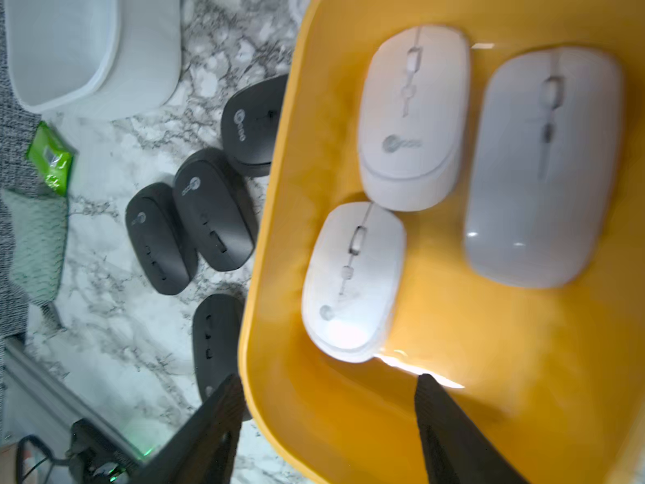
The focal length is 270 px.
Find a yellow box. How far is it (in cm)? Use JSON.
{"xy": [563, 361], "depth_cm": 14.1}
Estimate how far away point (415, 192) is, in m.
0.15
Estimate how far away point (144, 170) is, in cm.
28.7
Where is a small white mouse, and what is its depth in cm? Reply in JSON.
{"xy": [356, 264], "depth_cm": 16.6}
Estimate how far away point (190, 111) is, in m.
0.26
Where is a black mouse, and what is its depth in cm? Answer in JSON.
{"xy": [163, 245], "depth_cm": 24.0}
